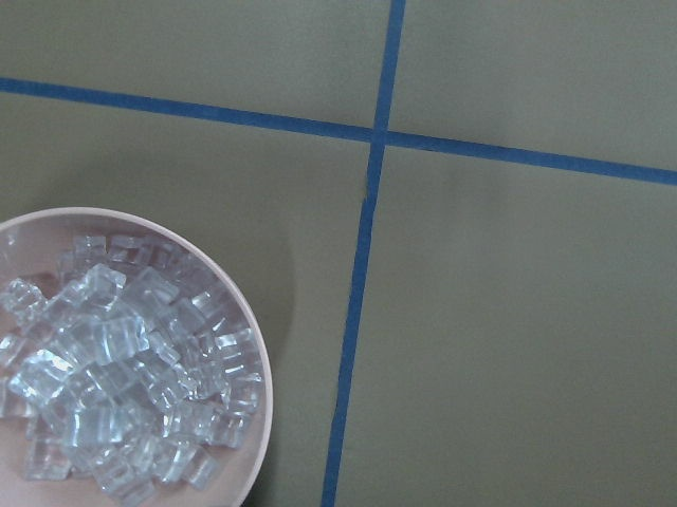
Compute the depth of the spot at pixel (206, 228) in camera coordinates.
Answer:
About 353 mm from the camera.
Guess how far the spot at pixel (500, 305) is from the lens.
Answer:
The spot at pixel (500, 305) sits about 357 mm away.
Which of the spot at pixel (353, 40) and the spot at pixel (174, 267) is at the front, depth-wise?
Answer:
Closer: the spot at pixel (174, 267)
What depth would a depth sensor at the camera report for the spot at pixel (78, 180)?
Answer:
Close to 351 mm.
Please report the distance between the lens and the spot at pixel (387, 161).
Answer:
That's 352 mm.
